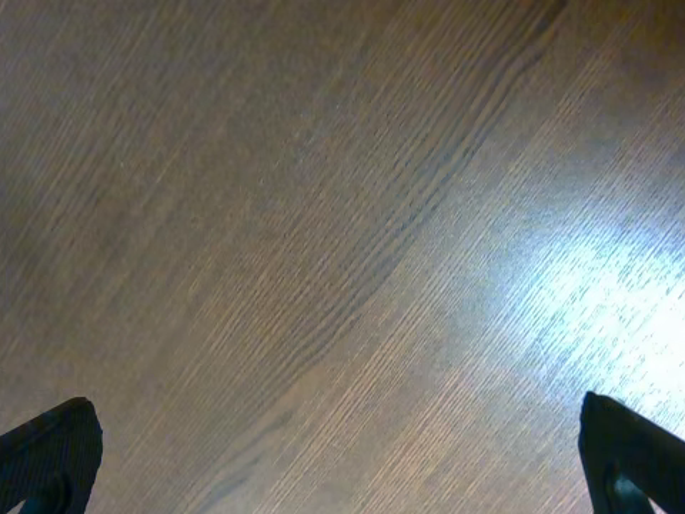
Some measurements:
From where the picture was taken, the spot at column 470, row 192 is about 287 millimetres away.
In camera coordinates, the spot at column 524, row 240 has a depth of 292 millimetres.
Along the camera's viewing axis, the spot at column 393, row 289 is 290 millimetres out.
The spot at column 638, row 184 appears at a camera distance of 293 millimetres.
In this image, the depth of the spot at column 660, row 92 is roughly 288 millimetres.
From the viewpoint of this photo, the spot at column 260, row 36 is 270 millimetres away.
